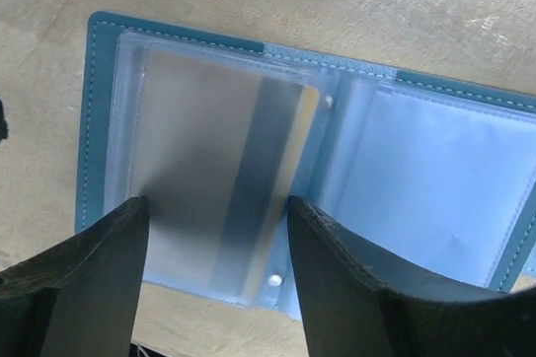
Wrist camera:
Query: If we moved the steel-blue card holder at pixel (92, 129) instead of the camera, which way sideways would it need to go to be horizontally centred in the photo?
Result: right
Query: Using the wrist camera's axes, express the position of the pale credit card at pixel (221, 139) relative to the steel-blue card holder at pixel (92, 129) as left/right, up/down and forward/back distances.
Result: right: 0.046 m; down: 0.003 m; back: 0.008 m
